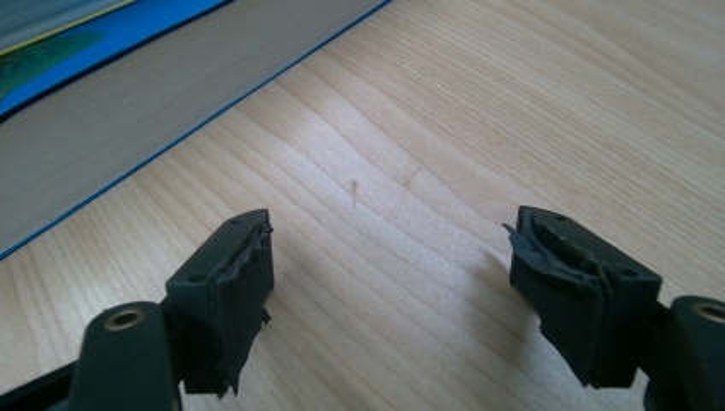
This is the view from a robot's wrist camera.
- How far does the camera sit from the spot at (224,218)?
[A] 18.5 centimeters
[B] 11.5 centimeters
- [B]
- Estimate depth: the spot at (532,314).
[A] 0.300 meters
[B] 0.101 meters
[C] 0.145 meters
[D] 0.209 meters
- [B]
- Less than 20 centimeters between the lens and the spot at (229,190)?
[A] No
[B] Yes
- [B]
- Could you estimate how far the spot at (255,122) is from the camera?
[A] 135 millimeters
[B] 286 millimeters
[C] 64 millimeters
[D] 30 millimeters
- [A]
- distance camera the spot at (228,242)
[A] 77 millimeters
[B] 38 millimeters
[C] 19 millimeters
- [A]
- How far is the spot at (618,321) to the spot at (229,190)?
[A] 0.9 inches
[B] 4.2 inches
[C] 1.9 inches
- [B]
